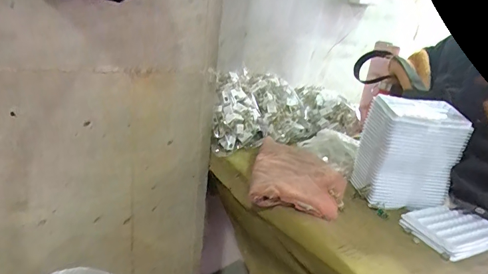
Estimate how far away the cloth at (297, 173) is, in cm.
65.2
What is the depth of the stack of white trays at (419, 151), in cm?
62.7
